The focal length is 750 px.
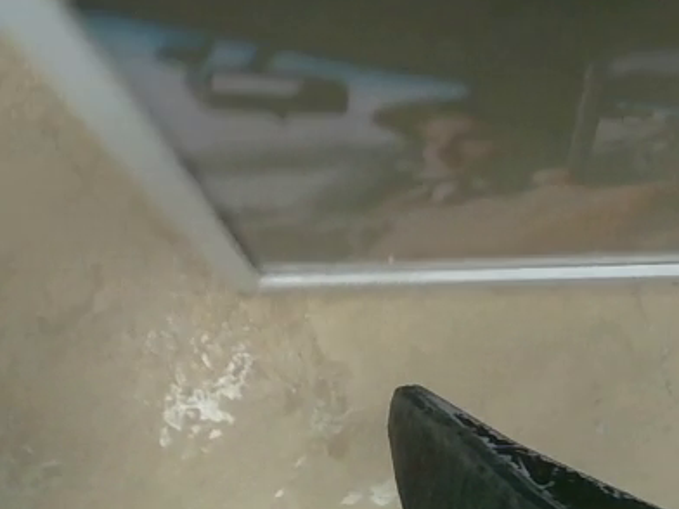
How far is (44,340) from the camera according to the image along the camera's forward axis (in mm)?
478

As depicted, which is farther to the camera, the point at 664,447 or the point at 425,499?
the point at 664,447

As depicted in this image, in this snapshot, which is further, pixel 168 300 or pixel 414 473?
pixel 168 300

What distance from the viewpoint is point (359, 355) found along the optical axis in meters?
0.456

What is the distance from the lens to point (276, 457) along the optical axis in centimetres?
44.4

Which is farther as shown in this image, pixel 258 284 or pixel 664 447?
pixel 258 284

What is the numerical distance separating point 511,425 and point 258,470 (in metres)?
0.147

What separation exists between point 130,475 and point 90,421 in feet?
0.145

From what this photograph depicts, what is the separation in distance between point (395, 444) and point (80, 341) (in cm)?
37.6

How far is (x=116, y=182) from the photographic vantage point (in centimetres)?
50.5

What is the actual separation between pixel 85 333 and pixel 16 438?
0.083 metres

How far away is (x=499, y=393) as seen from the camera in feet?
1.451

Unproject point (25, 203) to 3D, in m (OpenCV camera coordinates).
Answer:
(-0.226, -0.037, 0.507)

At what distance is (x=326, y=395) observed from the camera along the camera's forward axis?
45.1 cm

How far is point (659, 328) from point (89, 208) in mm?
360

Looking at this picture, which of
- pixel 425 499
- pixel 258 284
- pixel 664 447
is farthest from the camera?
pixel 258 284

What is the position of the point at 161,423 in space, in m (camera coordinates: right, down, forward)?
(-0.112, 0.106, 0.455)

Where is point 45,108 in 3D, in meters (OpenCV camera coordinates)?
(-0.218, -0.109, 0.527)

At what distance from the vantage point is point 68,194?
506 millimetres

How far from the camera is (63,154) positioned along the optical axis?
51.5 centimetres

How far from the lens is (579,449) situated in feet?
1.412

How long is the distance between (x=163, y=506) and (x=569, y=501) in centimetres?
39.5

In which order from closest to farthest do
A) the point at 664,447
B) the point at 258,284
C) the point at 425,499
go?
1. the point at 425,499
2. the point at 664,447
3. the point at 258,284
